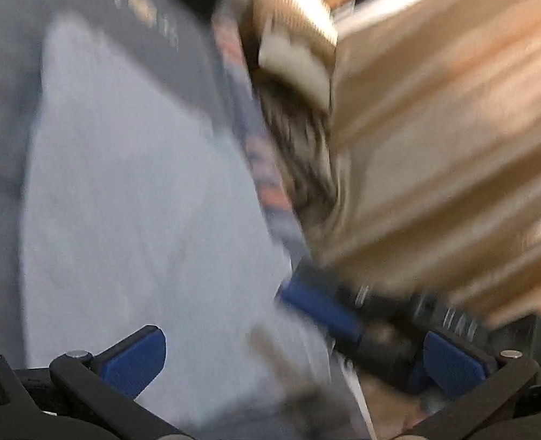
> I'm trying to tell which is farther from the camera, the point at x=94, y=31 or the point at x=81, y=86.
The point at x=94, y=31
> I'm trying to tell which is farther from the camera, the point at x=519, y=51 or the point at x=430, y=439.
The point at x=519, y=51
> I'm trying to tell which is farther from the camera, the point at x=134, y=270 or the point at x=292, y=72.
The point at x=292, y=72
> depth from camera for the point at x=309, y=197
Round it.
Around 128 centimeters
